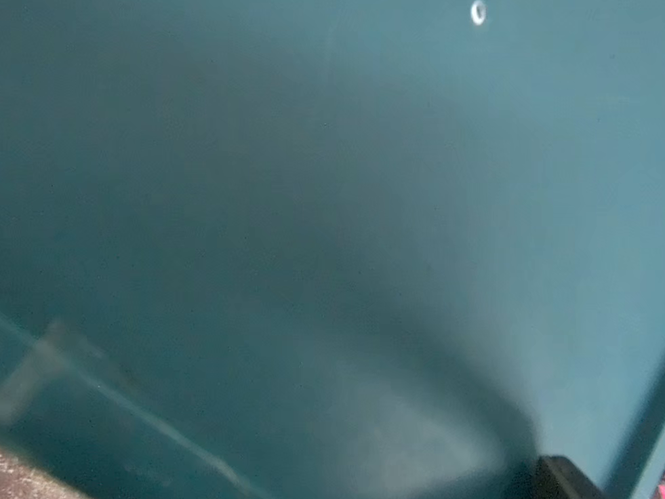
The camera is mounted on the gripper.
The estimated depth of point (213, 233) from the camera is 7.0cm.
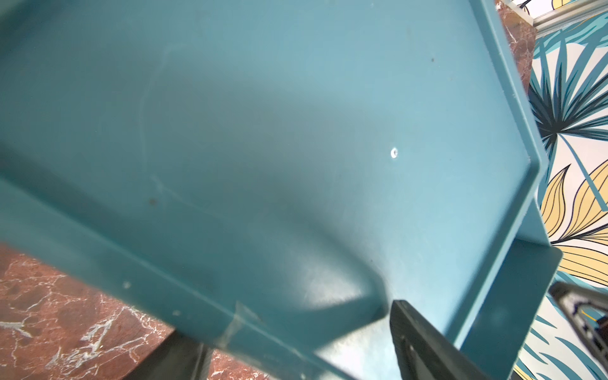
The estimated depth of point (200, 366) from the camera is 7.9cm.
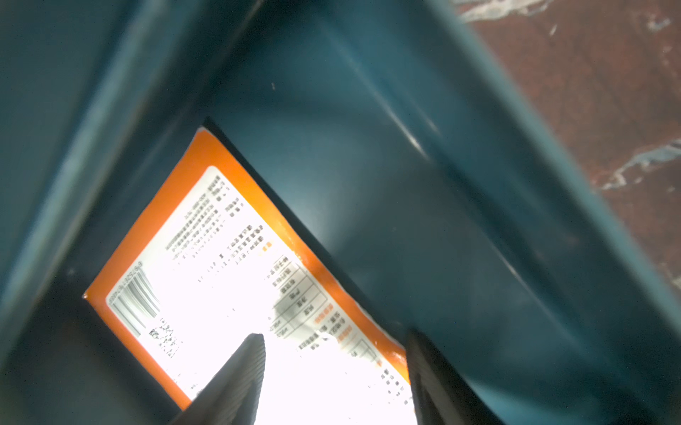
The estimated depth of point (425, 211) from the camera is 9.1cm.
